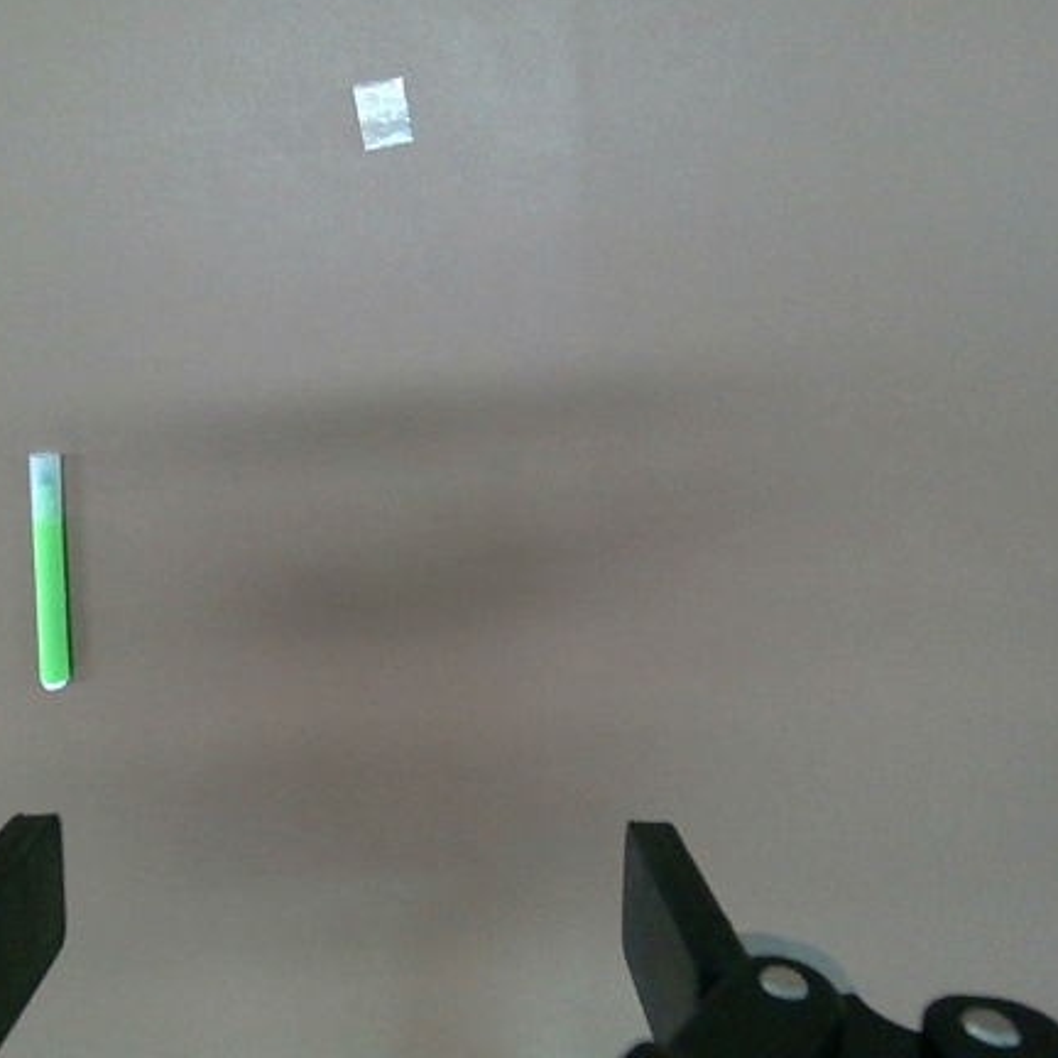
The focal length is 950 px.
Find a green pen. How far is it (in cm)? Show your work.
Location: (47, 525)
Edge pixels: (44, 451), (55, 689)
Apparent size = √((55 - 44)² + (689 - 451)²) = 238 px
Physical size ≈ 13.4 cm
Depth = focal length · physical size / apparent size = 950 · 13.4 / 238 = 53.5 cm
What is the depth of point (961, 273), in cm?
46.1
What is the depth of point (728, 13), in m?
0.436
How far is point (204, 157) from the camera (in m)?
0.459
